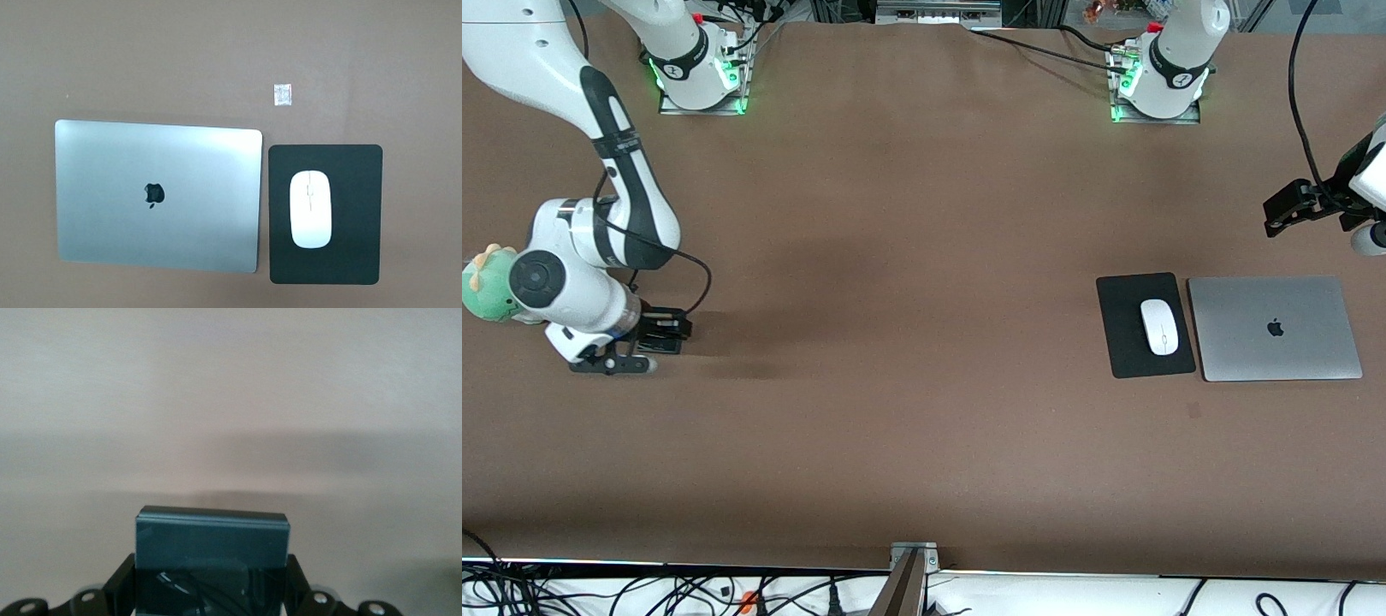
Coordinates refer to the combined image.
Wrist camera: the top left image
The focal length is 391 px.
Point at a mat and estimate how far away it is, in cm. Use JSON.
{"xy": [355, 254], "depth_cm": 57.7}
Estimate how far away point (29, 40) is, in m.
0.554
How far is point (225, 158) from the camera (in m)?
0.556
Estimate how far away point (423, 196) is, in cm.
56.1
